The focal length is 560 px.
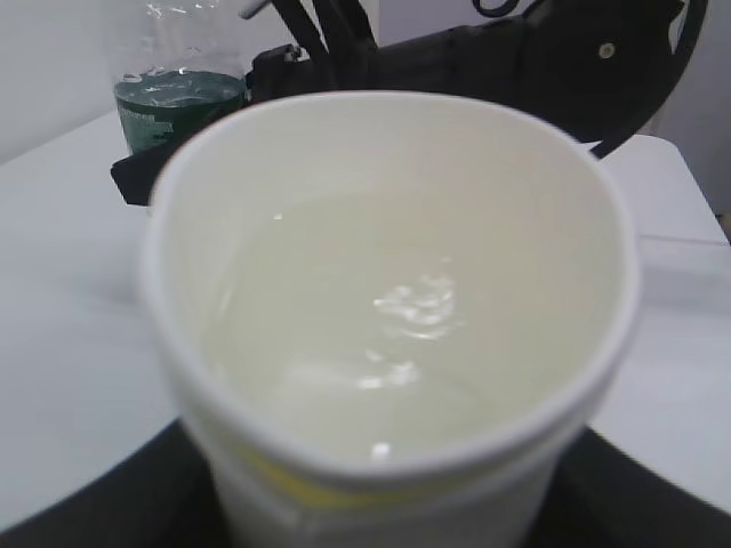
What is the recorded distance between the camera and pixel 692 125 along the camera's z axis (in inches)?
48.92

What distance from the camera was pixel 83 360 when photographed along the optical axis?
0.278 meters

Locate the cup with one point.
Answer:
(388,332)

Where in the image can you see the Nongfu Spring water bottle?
(176, 98)

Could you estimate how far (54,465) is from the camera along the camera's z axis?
0.227 meters

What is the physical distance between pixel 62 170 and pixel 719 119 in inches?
50.58

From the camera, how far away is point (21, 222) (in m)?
0.397

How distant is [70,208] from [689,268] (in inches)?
16.55

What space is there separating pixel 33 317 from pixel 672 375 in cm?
32.7

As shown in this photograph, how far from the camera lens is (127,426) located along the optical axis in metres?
0.243

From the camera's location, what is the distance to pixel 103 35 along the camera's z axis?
59.1 cm

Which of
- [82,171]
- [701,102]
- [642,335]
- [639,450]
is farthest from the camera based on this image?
[701,102]

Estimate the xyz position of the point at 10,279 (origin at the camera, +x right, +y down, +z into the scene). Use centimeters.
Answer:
(-21.1, 1.4, 33.8)

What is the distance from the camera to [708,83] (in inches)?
46.86

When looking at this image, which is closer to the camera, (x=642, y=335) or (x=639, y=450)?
(x=639, y=450)

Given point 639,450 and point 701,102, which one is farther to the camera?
point 701,102

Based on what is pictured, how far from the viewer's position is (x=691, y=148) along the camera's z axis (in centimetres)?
127.3

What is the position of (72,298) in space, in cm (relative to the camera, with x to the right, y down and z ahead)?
(-16.6, 2.4, 32.1)

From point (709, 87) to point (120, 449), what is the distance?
133.7 cm
